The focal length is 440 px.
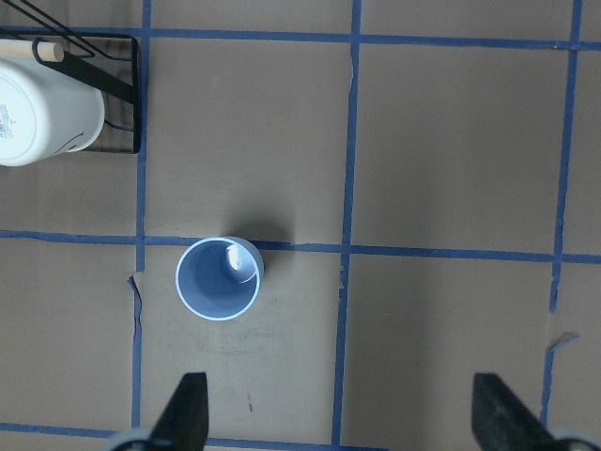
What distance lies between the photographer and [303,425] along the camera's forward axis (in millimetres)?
521

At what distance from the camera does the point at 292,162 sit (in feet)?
1.656

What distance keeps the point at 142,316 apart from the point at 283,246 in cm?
18.9

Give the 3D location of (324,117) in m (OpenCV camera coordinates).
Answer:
(0.025, -0.126, 0.500)

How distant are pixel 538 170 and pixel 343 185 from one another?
0.728 feet

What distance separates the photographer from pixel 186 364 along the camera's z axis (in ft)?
1.715

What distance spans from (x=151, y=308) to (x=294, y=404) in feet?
0.674

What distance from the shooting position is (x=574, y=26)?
0.485 m

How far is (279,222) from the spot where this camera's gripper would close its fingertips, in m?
0.357

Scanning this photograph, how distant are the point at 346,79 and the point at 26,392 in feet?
1.764

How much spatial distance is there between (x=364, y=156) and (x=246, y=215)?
0.154m

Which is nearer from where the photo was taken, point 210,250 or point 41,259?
point 210,250

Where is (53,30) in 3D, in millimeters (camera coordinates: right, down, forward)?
(-273, -215, 474)

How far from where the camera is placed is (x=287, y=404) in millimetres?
520

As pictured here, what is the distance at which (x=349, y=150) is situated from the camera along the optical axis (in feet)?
1.646

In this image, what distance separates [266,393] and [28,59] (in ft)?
1.370

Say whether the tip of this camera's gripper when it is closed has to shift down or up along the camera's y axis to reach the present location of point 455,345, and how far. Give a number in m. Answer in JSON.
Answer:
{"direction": "down", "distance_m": 0.080}

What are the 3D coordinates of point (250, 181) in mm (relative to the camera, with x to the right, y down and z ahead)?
(-62, -53, 508)

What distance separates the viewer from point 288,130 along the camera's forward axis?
503mm

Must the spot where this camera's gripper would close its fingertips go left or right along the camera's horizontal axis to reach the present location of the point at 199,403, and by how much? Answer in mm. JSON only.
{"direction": "left", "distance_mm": 44}

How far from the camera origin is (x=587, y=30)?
19.06 inches

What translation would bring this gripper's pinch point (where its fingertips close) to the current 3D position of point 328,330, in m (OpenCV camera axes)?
(0.017, 0.064, 0.354)

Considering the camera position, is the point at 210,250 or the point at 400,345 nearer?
the point at 210,250

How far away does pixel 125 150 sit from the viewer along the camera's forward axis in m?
0.509
